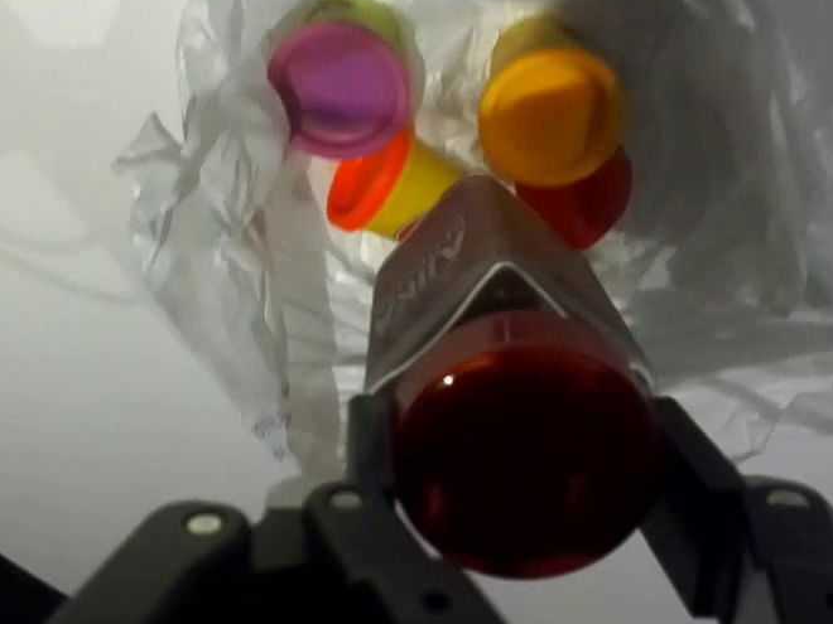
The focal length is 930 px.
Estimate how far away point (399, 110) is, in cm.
32.4
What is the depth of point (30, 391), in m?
0.51
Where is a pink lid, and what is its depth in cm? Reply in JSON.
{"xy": [338, 77], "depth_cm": 32.0}
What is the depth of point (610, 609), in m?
0.58
